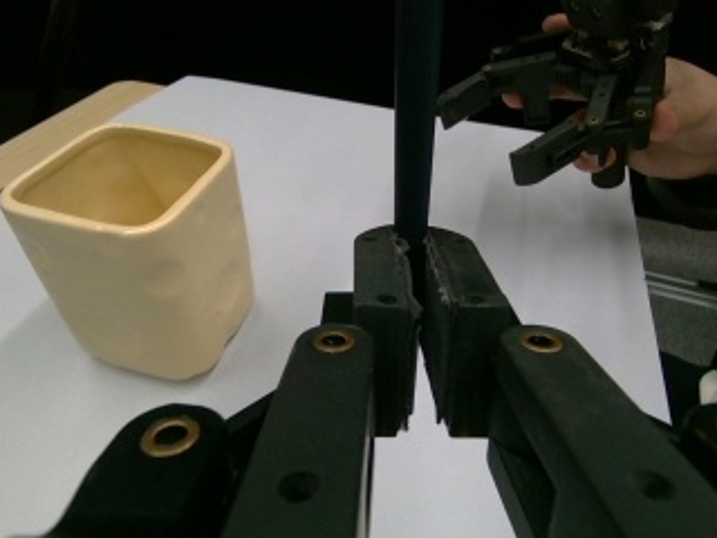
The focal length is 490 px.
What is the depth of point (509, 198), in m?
0.422
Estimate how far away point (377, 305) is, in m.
0.081
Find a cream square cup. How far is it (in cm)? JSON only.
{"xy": [122, 211], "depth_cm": 27.5}
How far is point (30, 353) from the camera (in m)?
0.281
